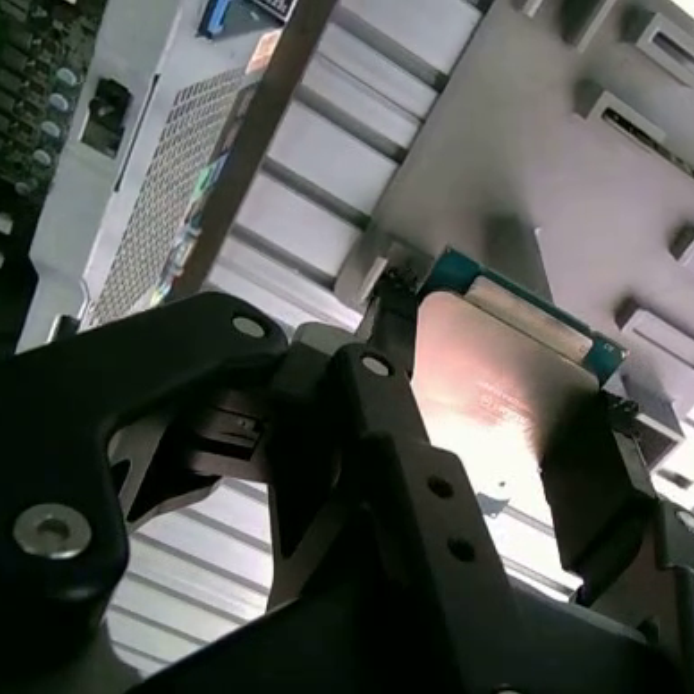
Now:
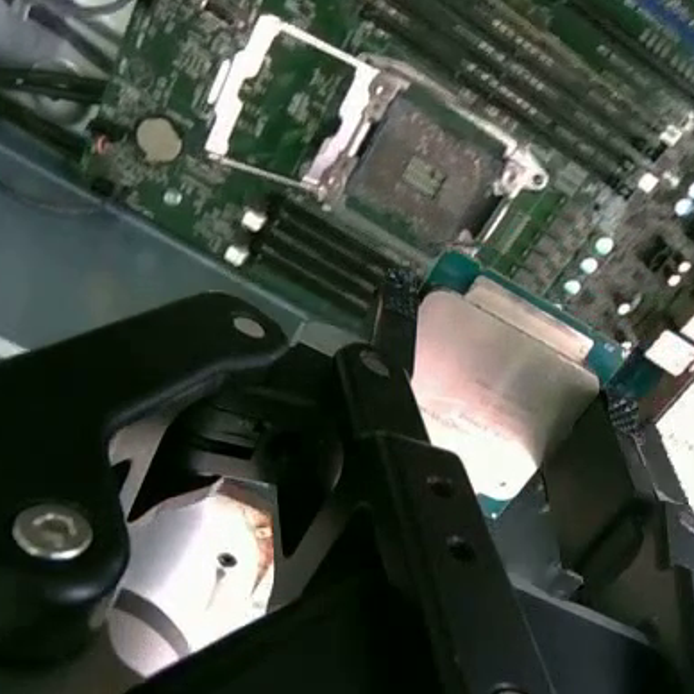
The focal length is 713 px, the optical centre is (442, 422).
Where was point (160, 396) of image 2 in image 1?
on the gripper
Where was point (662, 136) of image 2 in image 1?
out of view
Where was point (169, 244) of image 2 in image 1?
out of view
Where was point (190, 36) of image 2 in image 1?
out of view
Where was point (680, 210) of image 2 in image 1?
hidden
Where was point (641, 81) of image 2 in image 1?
out of view
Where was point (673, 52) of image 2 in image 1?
out of view
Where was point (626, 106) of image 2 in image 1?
out of view
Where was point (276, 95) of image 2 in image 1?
out of view
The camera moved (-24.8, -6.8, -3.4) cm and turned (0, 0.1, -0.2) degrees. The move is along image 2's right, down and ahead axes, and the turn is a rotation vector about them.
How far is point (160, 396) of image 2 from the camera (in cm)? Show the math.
Same point in image 1: it moves with the camera, so can't triangulate
Depth by eye ~ 8.6 cm
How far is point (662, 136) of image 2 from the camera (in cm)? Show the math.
Same point in image 1: out of view, so can't triangulate
Depth by eye ~ 31.1 cm
